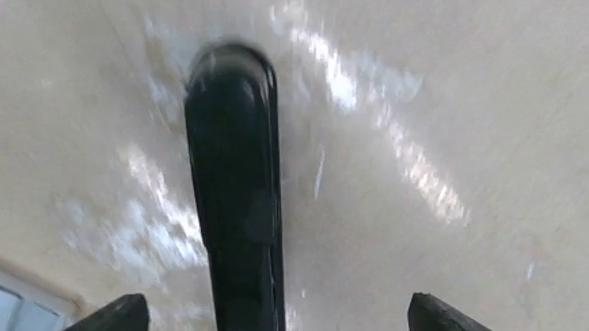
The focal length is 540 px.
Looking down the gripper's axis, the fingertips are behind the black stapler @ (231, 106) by 6.1cm.
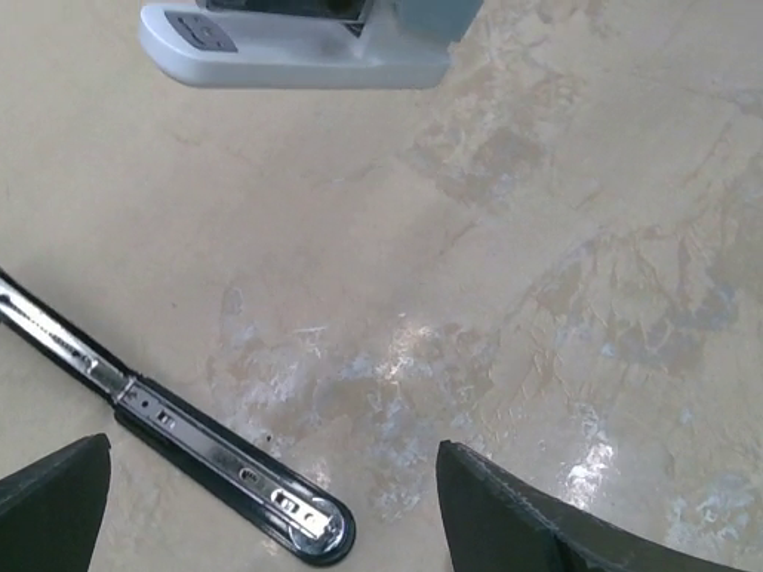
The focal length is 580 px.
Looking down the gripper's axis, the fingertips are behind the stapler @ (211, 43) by 7.7cm.
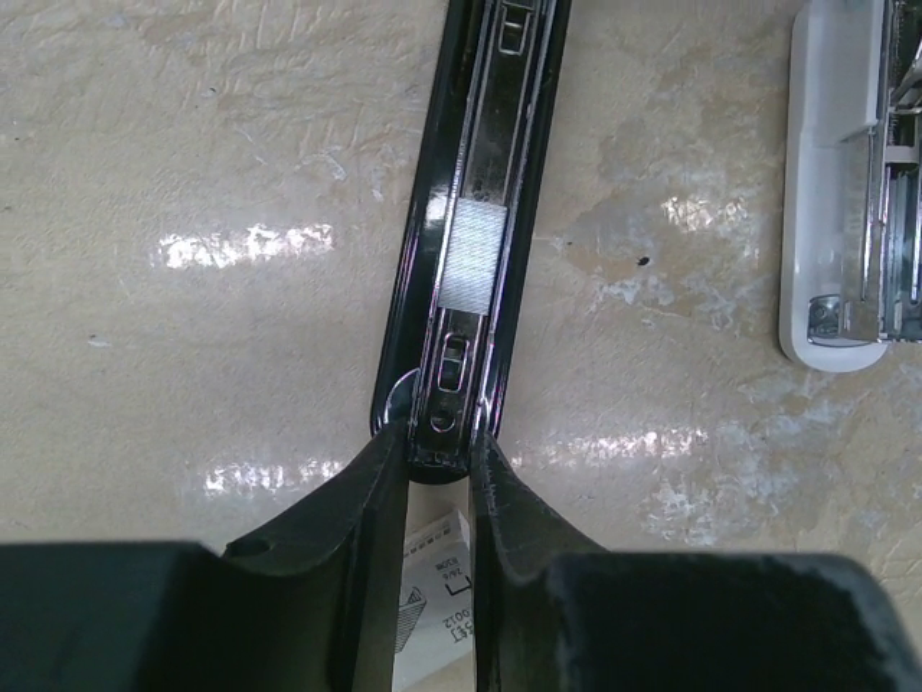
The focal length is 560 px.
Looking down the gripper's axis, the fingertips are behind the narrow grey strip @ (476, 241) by 3.8cm.
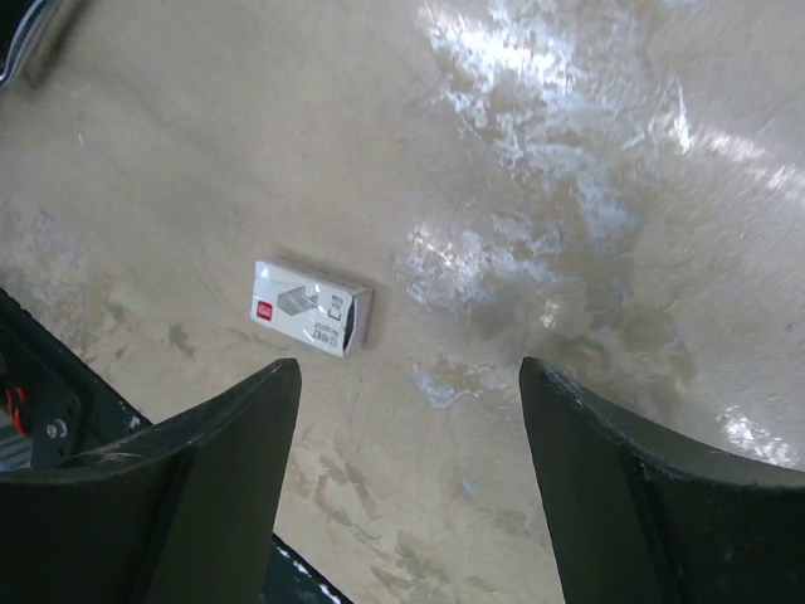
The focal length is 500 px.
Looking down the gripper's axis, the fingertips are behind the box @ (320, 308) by 5.8cm.
